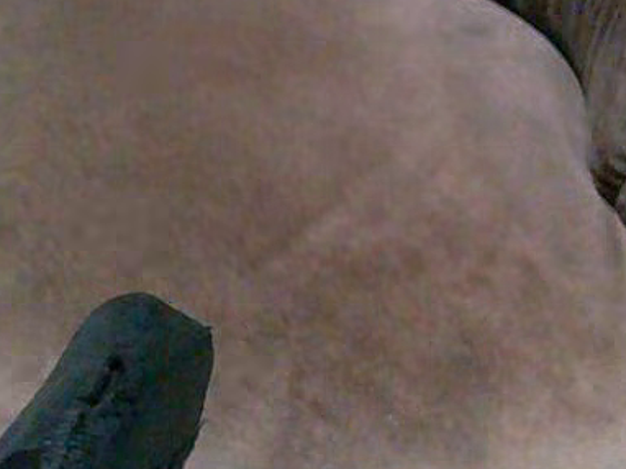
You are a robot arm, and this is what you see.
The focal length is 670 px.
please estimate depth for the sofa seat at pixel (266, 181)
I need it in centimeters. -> 29.7 cm
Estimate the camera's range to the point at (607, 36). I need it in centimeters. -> 31.7 cm
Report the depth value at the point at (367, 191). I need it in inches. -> 11.8 in
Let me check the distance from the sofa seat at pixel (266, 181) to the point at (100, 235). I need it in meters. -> 0.073 m
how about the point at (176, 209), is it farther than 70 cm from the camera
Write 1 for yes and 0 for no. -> 0
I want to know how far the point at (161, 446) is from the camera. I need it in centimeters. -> 8.1 cm
